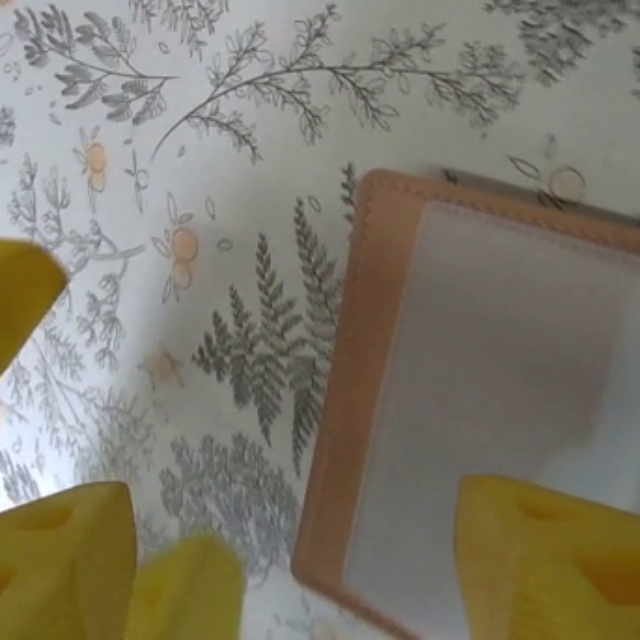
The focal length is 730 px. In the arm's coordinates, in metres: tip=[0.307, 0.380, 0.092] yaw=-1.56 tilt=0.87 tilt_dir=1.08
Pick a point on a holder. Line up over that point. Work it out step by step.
Holder: pixel (564, 405)
Going straight down, the gripper lands at: (567, 391)
Error right in the picture ≈ -0.001 m
Error up in the picture ≈ -0.003 m
Picture right, in the arm's axes = (cos(yaw), sin(yaw)) = (cos(-1.56), sin(-1.56)) = (0.011, -1.000)
Picture up, in the arm's axes = (-sin(yaw), cos(yaw)) = (1.000, 0.011)
Move = error right * picture right + error up * picture up = -0.001 * (0.011, -1.000) + (-0.003) * (1.000, 0.011) = (-0.003, 0.001) m
New position = tip + move = (0.307, 0.380) + (-0.003, 0.001) = (0.304, 0.381) m
Distance to move = sqrt((-0.003)^2 + 0.001^2) = 0.003 m
Already lined up (within 0.02 m)? 0.003 < 0.02, so yes
